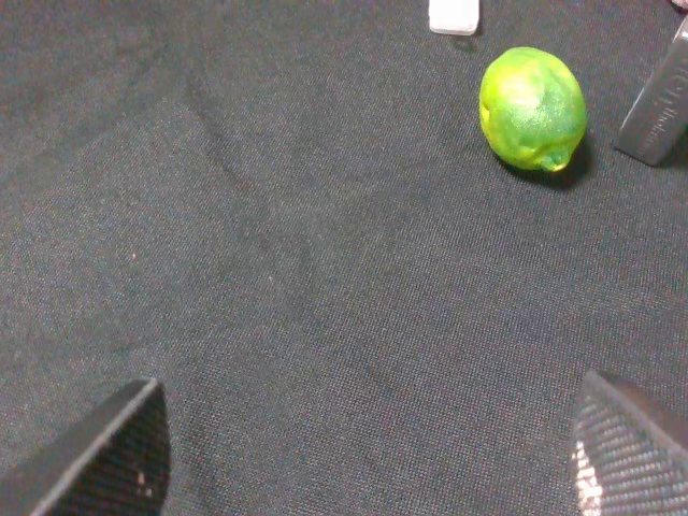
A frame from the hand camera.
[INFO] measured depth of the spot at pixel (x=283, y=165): 0.436 m.
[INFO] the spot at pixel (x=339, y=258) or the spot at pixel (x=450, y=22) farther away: The spot at pixel (x=450, y=22).
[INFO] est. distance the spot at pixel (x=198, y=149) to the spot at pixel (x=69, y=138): 0.086 m.
